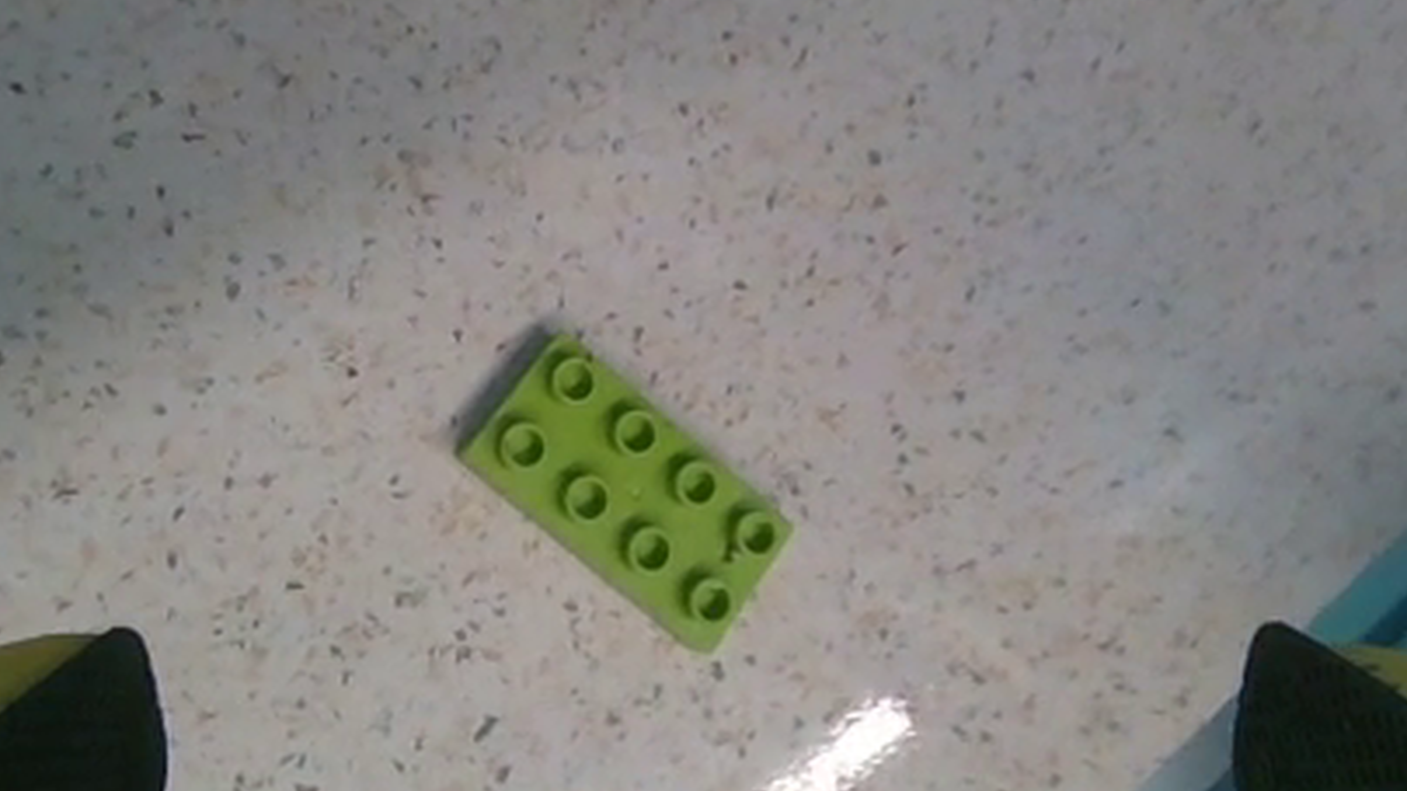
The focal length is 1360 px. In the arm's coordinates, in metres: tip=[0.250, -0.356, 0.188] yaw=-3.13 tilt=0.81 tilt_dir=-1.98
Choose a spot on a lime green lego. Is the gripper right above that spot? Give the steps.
Lime green lego: pixel (579, 451)
Spot straight below the gripper: (339, 614)
Gap right in the image ≈ 0.042 m
Gap up in the image ≈ 0.031 m
Image right, in the arm's axes = (cos(yaw), sin(yaw)) = (cos(-3.13), sin(-3.13)) = (-1.000, -0.012)
Image up, in the arm's axes = (-sin(yaw), cos(yaw)) = (0.012, -1.000)
Move = gap right × image right + gap up × image up = 0.042 × (-1.000, -0.012) + 0.031 × (0.012, -1.000) = (-0.042, -0.032) m
Goal = tip + move = (0.250, -0.356) + (-0.042, -0.032) = (0.208, -0.388) m
Distance to move = √((-0.042)² + (-0.032)²) = 0.053 m
Lined up (within 0.02 m)? 0.053 ≥ 0.02, so no
